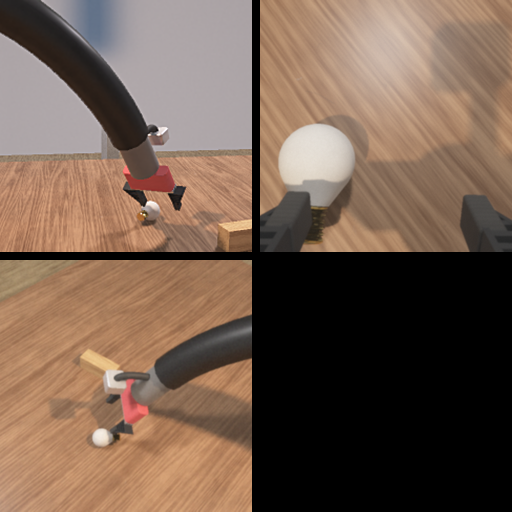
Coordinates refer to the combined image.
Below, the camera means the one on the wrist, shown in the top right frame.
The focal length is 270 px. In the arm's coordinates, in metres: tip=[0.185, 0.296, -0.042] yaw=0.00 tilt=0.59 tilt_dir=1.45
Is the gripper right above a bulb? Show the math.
Bulb: at (316, 169)
Going straight down, the gripper lands at: (379, 208)
Gap right in the picture ~ -0.031 m
Gap up in the picture ~ 0.016 m
Picture right, in the arm's axes = (cos(yaw), sin(yaw)) = (cos(0.00), sin(0.00)) = (1.000, 0.000)
Picture up, in the arm's axes = (-sin(yaw), cos(yaw)) = (0.000, 1.000)
Move = gap right * picture right + gap up * picture up = -0.031 * (1.000, 0.000) + 0.016 * (0.000, 1.000) = (-0.031, 0.016) m
Target = tip + move = (0.185, 0.296) + (-0.031, 0.016) = (0.154, 0.312) m
Distance to move = sqrt((-0.031)**2 + 0.016**2) = 0.035 m
Lined up (within 0.02 m)? 0.035 >= 0.02, so no
